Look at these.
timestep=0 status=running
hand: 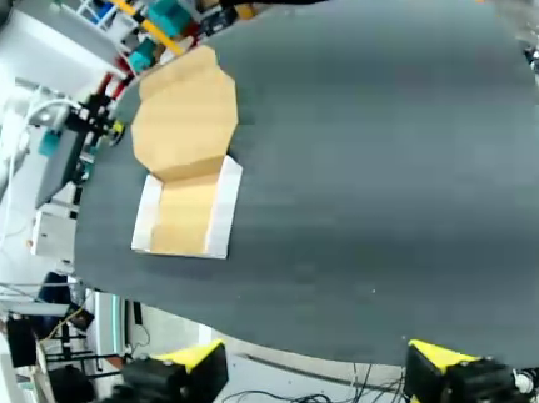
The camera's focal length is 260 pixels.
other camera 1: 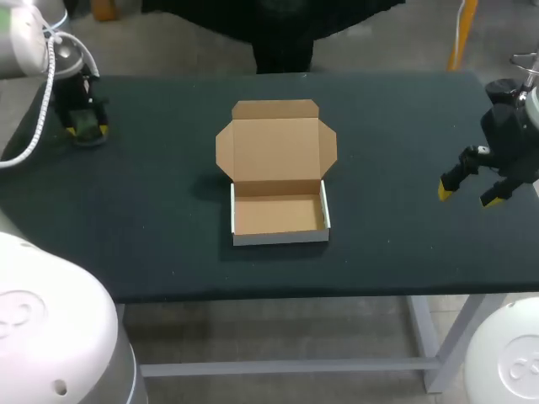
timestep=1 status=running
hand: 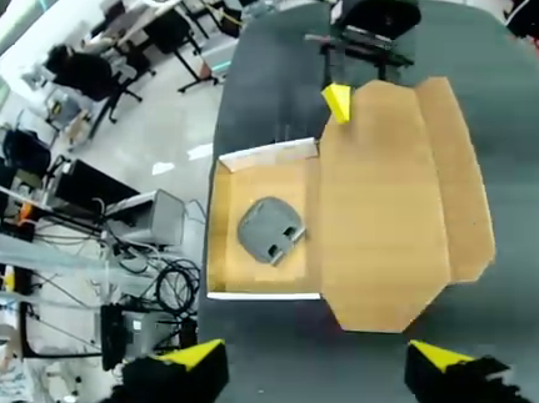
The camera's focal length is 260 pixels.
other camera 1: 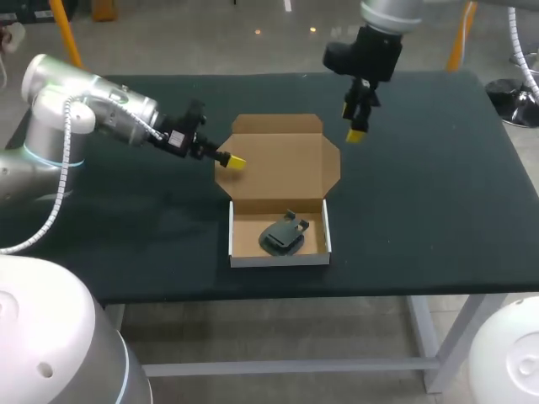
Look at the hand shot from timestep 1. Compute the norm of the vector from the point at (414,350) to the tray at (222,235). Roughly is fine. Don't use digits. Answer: Thirty-one centimetres.
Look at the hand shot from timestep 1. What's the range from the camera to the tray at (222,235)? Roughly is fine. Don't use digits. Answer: Thirty-six centimetres.
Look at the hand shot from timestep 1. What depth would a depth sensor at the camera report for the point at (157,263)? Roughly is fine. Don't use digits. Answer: One hundred eighteen centimetres.
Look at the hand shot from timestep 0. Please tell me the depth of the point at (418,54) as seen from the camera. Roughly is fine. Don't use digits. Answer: Thirty-three centimetres.
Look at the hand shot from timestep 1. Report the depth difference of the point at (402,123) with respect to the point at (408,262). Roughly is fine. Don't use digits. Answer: Four centimetres.
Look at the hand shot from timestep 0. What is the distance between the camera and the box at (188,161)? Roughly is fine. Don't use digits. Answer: Forty-one centimetres.
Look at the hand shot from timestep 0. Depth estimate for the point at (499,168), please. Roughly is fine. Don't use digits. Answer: Twenty-three centimetres.
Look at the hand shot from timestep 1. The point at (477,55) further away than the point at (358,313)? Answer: Yep.
